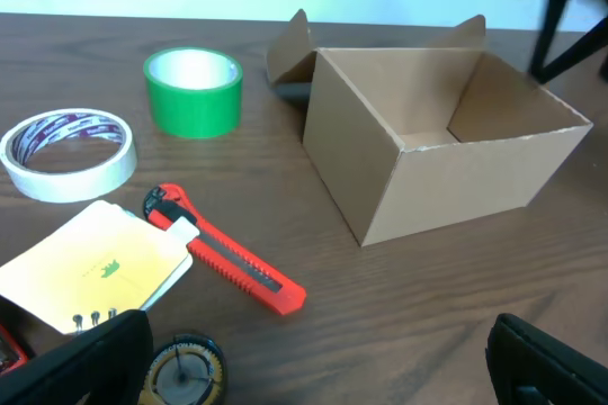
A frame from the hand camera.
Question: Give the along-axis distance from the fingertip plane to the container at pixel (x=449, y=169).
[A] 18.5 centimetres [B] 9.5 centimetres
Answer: [A] 18.5 centimetres

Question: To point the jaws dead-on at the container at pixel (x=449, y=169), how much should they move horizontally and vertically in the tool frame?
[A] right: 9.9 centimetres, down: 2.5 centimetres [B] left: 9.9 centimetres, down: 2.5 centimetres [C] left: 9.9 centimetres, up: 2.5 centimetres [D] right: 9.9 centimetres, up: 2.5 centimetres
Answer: [A] right: 9.9 centimetres, down: 2.5 centimetres

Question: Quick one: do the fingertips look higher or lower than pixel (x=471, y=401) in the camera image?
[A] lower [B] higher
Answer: [B] higher

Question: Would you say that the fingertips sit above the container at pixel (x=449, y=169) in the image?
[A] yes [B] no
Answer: [B] no

